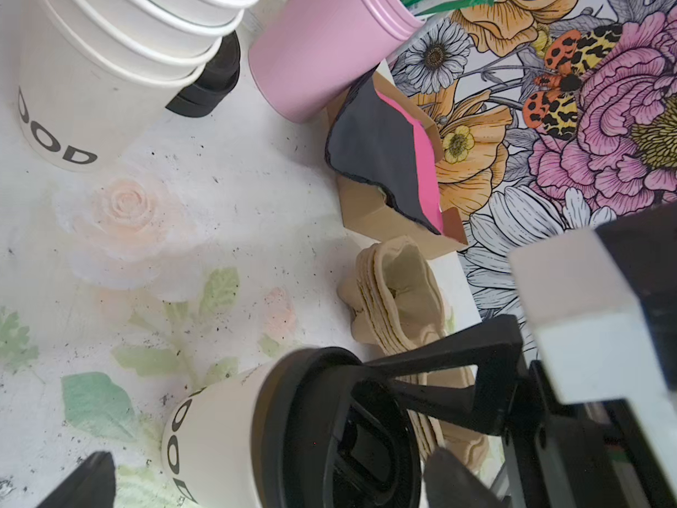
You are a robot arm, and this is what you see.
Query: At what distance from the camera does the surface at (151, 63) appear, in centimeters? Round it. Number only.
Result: 16
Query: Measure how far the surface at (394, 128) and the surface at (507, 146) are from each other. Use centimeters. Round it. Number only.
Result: 30
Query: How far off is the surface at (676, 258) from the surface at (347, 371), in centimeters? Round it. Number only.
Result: 11
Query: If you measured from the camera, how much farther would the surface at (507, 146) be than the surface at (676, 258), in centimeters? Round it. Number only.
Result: 64
